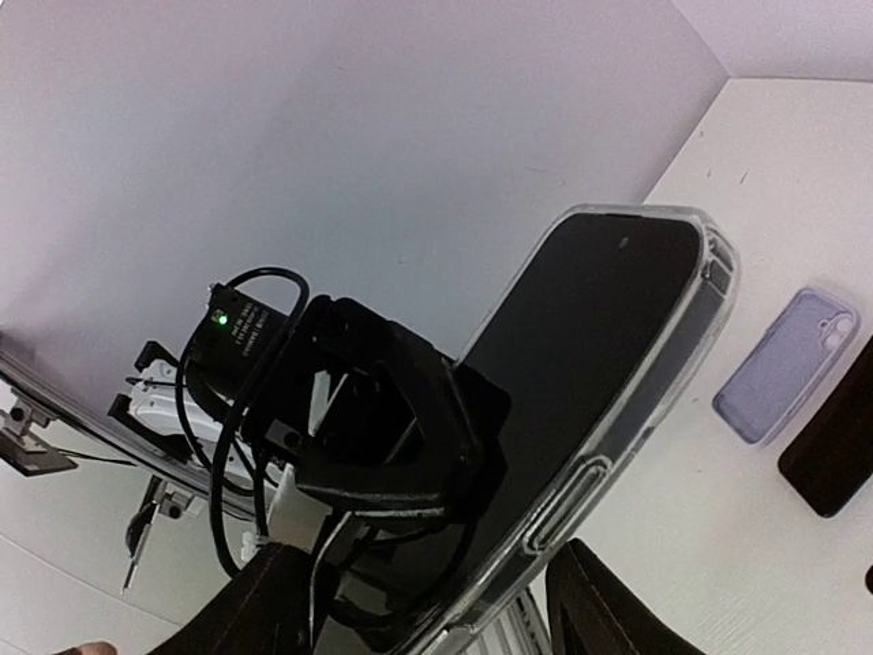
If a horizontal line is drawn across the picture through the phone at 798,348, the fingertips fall below it.
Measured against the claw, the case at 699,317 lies right.
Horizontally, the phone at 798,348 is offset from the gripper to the right.
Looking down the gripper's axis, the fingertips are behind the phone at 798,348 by 8.4 inches.
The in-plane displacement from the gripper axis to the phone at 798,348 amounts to 12.8 inches right and 2.7 inches down.
